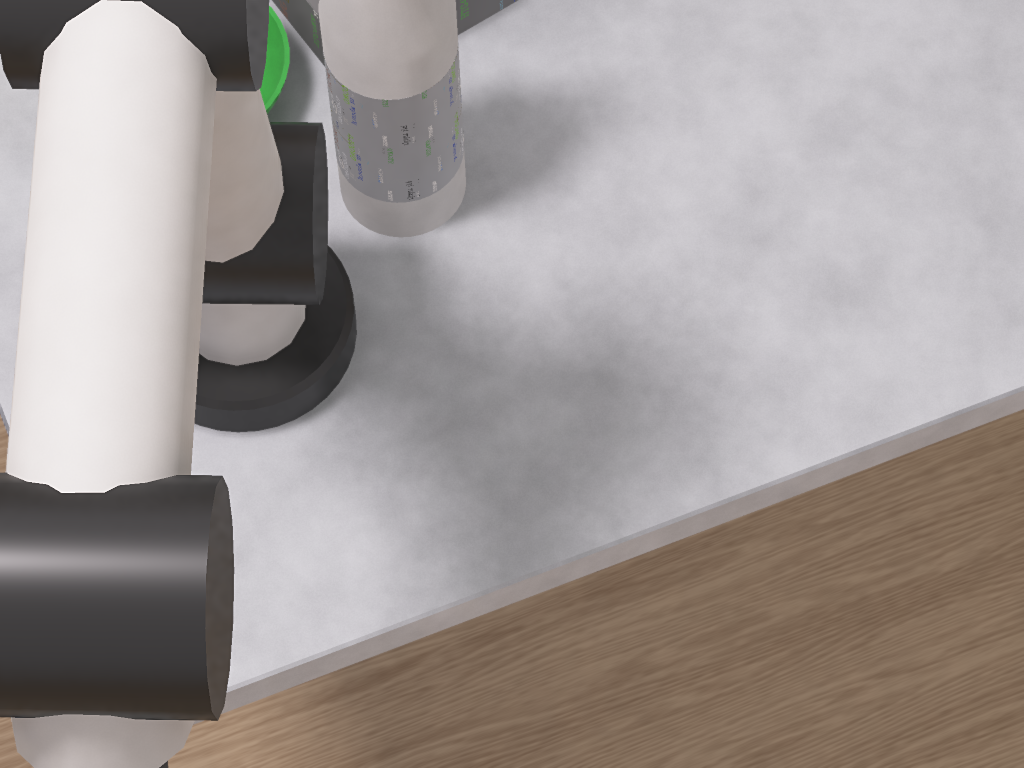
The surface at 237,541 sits 1.8 meters from the camera.
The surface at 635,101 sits 1.9 meters from the camera.
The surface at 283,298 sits 1.7 meters from the camera.
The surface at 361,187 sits 1.9 meters from the camera.
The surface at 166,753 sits 1.3 meters from the camera.
